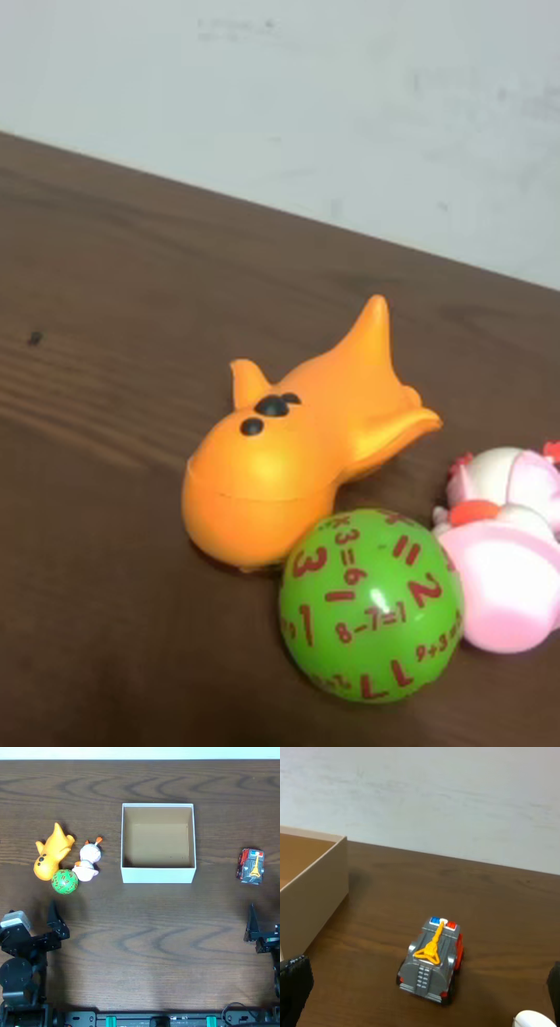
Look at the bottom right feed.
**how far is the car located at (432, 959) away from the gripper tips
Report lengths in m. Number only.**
0.145

